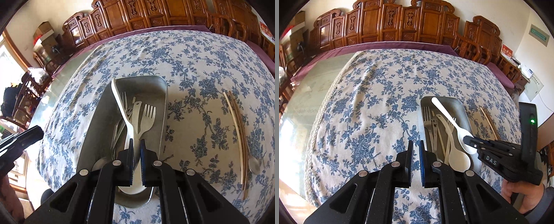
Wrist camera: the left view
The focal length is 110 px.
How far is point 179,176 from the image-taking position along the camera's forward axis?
0.067 m

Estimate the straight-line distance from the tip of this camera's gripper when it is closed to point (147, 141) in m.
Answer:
0.056

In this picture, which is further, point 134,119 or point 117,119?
point 117,119

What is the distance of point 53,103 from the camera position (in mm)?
393

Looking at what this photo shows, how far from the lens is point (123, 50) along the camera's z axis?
39.8cm

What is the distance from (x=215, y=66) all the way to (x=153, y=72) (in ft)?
0.626

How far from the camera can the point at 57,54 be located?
110.8 centimetres

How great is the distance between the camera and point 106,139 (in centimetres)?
20.2

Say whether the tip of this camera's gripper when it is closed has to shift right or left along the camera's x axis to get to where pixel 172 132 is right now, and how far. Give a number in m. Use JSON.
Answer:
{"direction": "right", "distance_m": 0.060}

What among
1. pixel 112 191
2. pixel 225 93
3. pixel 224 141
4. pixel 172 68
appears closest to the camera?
pixel 112 191

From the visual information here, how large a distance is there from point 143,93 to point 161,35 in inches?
15.88

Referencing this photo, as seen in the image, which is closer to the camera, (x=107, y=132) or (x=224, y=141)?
(x=224, y=141)

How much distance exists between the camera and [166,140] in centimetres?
17.4

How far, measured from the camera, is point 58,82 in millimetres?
520

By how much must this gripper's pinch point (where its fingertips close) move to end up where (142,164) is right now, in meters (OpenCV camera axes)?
(0.004, 0.002, -0.048)

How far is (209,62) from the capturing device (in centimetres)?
22.6

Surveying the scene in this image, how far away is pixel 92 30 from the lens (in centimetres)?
100.0

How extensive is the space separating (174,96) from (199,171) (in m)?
0.154

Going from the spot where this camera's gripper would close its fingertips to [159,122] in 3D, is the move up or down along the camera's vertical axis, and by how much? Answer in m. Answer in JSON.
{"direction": "up", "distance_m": 0.025}

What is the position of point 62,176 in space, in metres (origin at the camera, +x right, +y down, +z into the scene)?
(-0.196, 0.157, 0.193)

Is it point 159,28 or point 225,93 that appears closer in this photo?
point 225,93

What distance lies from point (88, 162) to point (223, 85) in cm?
33.1

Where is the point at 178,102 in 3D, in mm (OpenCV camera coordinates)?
(85, -29, 202)

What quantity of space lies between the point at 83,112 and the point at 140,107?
0.571 feet

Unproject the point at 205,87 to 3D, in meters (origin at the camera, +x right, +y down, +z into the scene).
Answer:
(0.153, -0.063, 0.195)

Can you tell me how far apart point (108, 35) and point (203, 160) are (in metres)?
1.505

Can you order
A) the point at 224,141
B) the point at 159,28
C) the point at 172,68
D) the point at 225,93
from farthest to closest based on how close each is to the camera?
1. the point at 159,28
2. the point at 172,68
3. the point at 225,93
4. the point at 224,141
